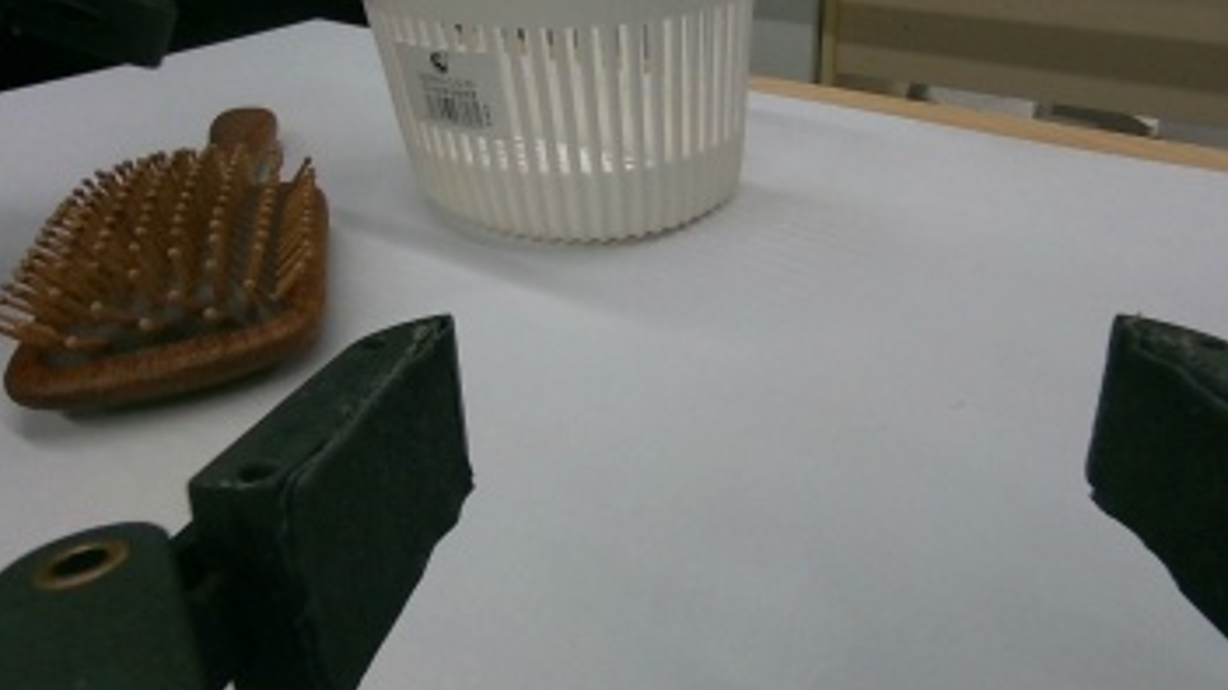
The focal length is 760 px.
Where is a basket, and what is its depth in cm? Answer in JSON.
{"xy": [565, 78], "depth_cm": 25.2}
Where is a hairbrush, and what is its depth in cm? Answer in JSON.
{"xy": [159, 267], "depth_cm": 22.0}
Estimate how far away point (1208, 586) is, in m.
0.08
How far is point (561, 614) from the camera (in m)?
0.16
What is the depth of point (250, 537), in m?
0.06
